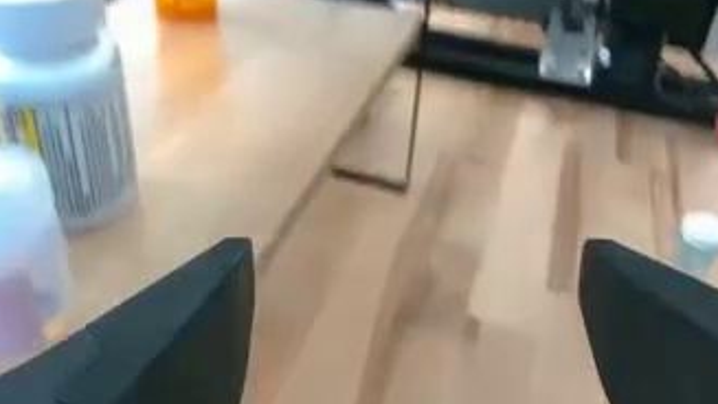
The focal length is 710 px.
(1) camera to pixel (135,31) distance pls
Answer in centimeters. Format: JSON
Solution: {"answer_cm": 42.0}
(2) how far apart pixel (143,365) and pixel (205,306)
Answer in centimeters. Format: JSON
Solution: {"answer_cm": 1.5}
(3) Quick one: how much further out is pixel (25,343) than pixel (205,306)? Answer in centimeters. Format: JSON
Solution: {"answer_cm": 14.3}
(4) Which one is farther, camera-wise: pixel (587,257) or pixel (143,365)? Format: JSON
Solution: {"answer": "pixel (587,257)"}
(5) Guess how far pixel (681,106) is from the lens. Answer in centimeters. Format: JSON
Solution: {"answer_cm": 66.8}
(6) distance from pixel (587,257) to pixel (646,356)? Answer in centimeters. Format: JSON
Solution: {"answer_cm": 2.2}
